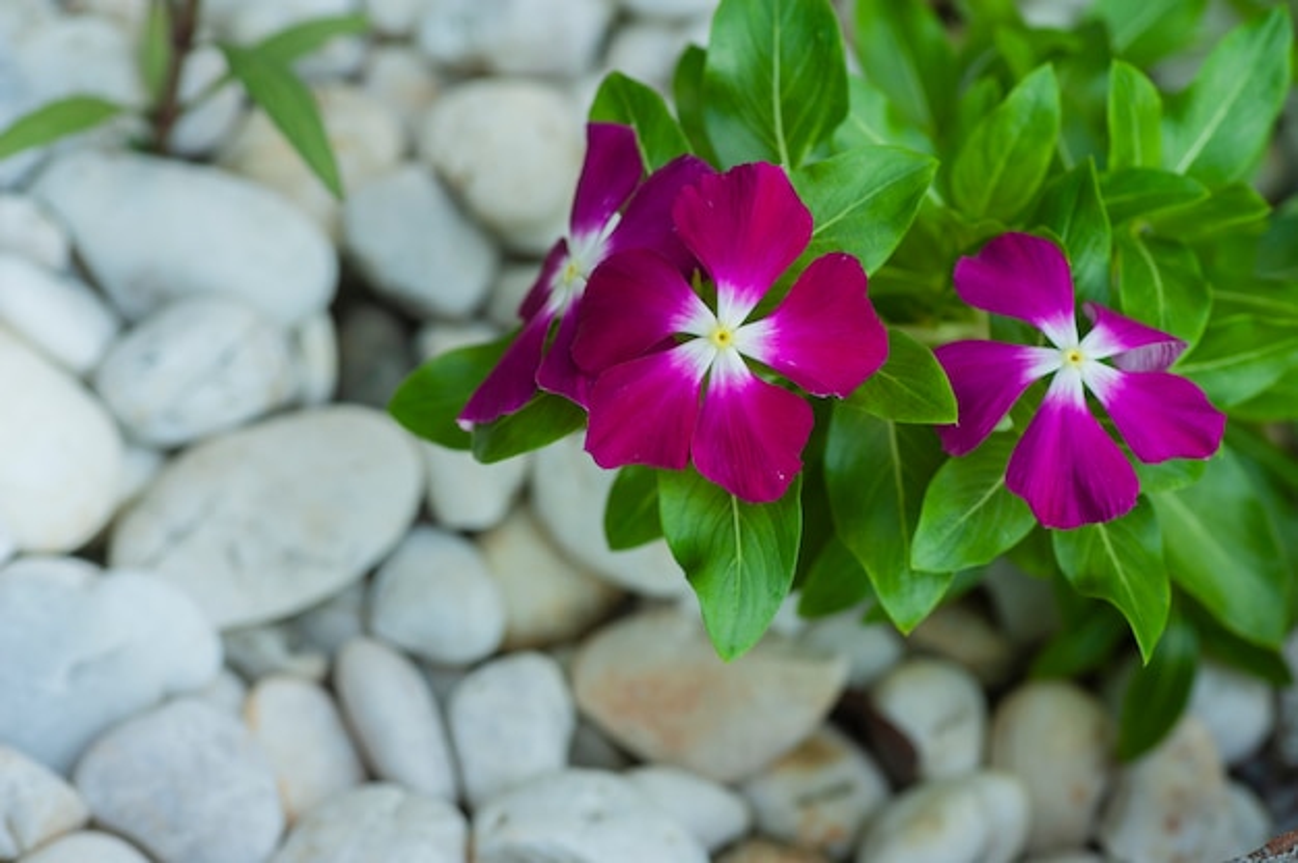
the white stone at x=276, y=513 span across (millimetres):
32
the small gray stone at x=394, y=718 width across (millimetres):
15
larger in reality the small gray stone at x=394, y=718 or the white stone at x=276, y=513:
white stone
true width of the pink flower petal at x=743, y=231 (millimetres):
17
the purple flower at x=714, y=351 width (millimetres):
38
